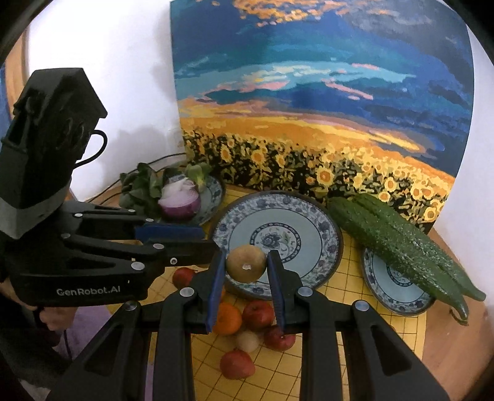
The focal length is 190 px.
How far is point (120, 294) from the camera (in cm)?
6.7
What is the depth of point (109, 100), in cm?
28.2
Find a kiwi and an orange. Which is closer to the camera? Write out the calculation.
Kiwi: at (246, 262), depth ≈ 11.1 cm
Orange: at (228, 320), depth ≈ 15.5 cm
Compare the depths: 11.1 < 15.5
Closer: kiwi
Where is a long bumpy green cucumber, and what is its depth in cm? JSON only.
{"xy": [386, 215], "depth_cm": 20.0}
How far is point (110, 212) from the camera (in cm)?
12.7
